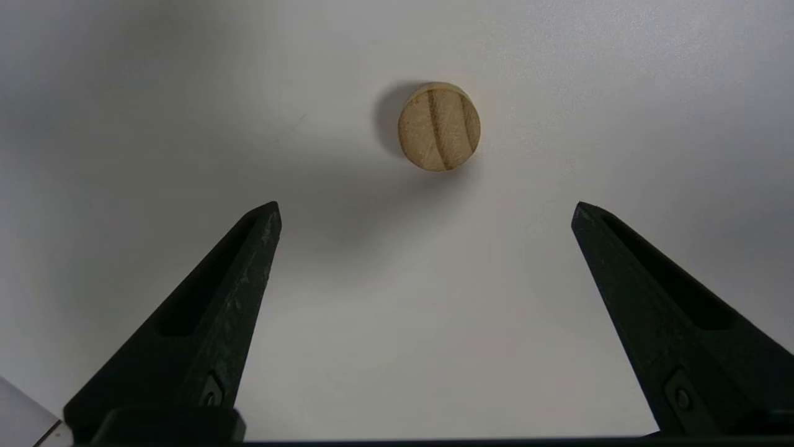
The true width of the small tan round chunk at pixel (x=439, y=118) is 3.1 cm.
